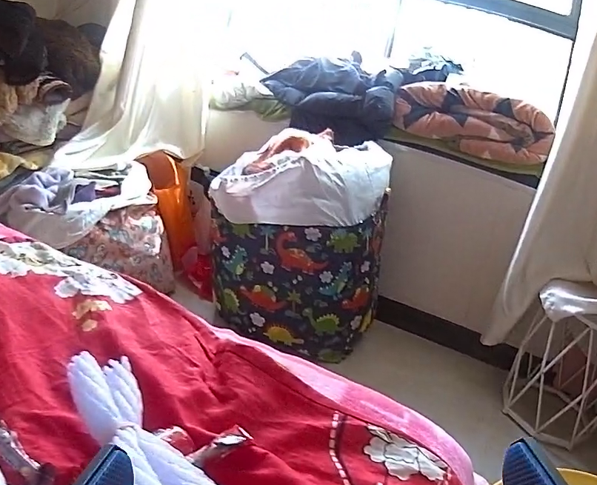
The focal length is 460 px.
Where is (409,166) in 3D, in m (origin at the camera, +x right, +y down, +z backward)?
(0.360, -0.257, -1.468)

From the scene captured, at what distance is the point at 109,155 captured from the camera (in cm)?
154.9

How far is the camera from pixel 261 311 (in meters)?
1.31

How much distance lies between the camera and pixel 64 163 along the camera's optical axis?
1.45 m

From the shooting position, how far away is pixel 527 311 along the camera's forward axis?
1.29m

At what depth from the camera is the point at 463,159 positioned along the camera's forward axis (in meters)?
1.40

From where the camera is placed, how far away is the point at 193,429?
30.5cm

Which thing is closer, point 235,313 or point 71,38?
point 235,313

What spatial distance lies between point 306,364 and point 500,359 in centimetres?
121.6

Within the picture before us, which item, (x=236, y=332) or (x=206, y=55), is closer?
(x=236, y=332)

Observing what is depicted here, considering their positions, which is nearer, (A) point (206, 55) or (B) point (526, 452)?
(B) point (526, 452)

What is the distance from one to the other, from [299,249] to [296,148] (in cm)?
29.3

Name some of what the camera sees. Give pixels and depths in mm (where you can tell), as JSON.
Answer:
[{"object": "white wire stool", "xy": [565, 373]}, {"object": "dinosaur-print basket", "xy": [298, 292], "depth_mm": 1244}]

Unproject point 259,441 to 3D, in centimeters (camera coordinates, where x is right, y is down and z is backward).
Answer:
(-3.1, 15.2, -32.7)

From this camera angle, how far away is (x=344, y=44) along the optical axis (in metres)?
2.10

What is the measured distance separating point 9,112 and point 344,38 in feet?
5.24

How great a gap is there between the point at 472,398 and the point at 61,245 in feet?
4.32

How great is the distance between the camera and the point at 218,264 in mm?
1367
